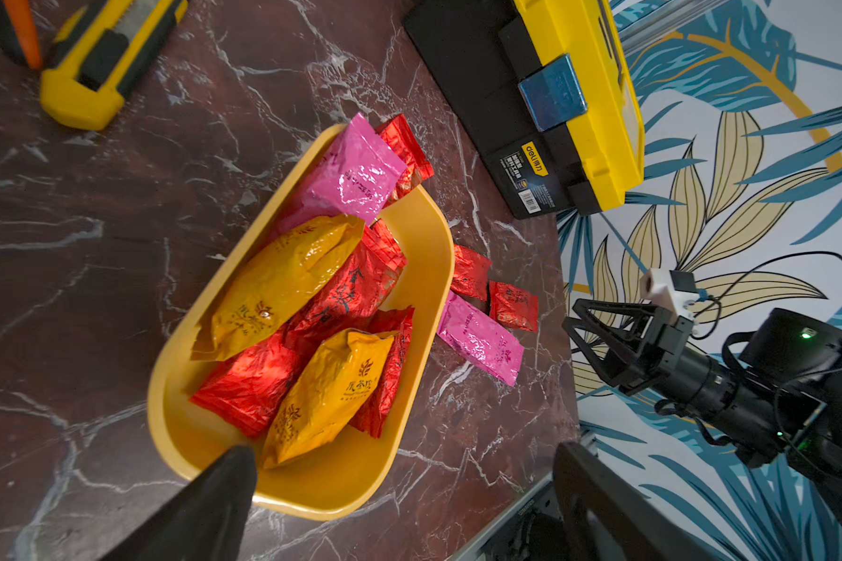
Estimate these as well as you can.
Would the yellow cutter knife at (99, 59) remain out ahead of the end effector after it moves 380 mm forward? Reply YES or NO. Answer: NO
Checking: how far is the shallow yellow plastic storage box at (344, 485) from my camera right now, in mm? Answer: 218
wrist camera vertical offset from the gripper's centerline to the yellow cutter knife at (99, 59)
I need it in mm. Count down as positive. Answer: -111
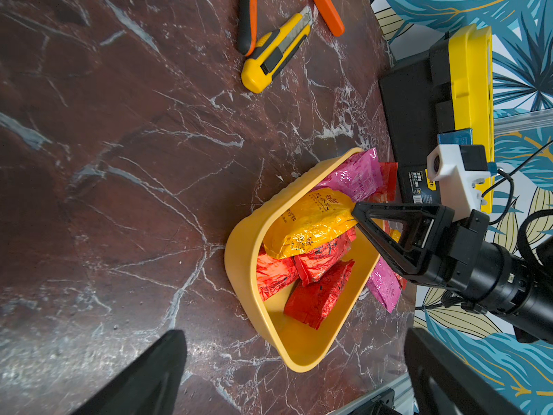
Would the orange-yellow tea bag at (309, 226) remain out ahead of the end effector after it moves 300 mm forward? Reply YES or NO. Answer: NO
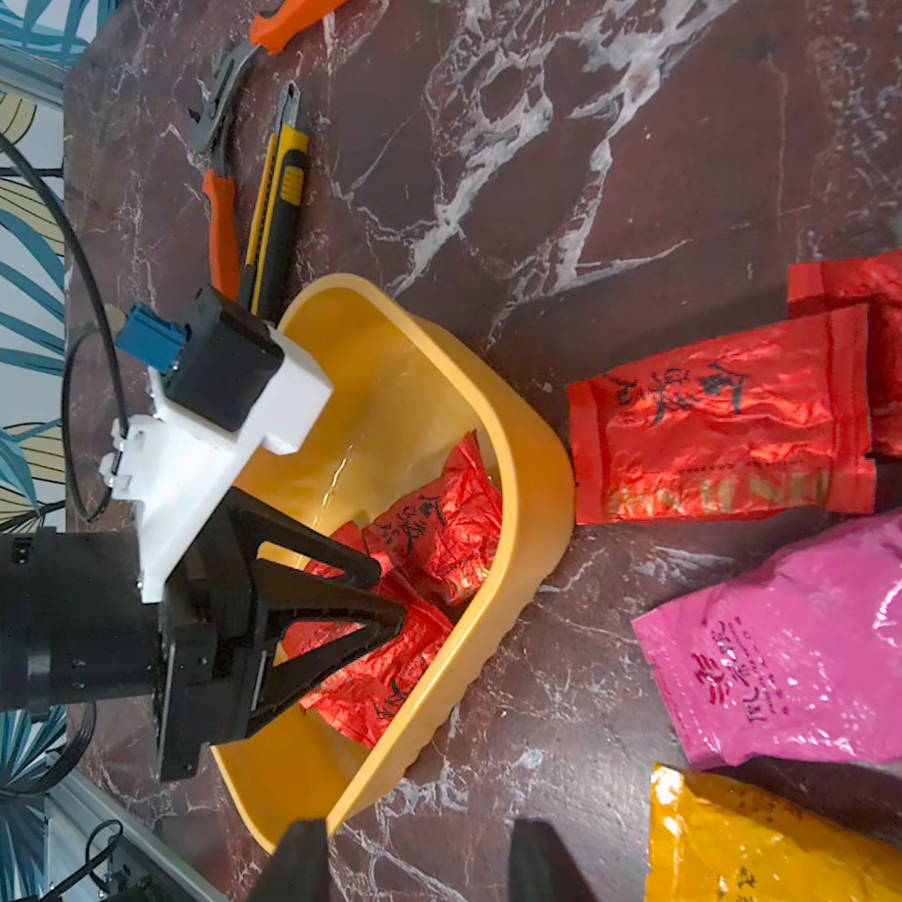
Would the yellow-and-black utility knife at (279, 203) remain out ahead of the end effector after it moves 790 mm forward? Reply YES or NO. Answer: NO
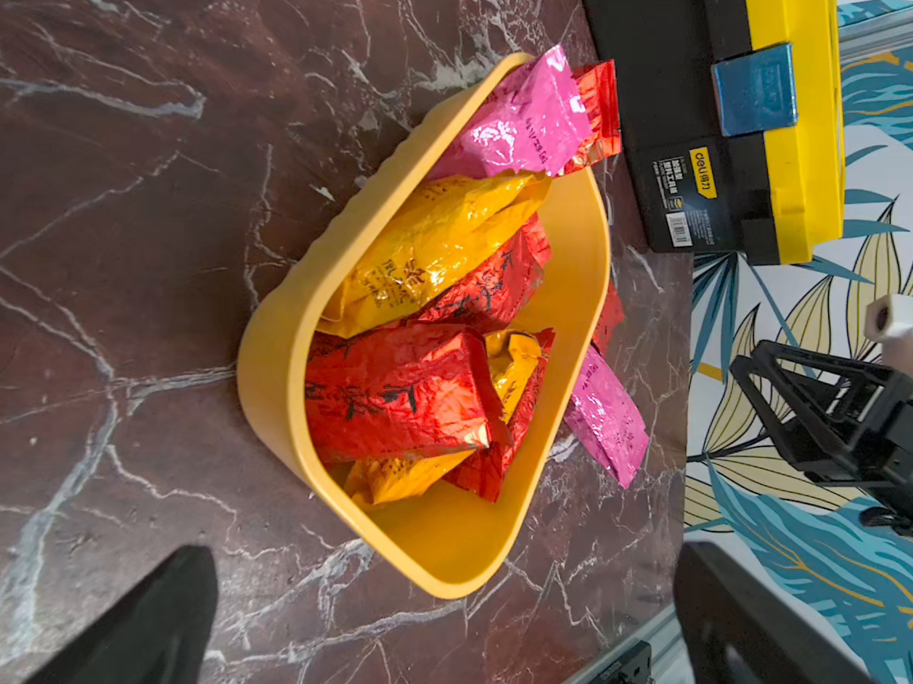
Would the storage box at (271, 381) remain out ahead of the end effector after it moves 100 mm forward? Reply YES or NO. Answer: NO
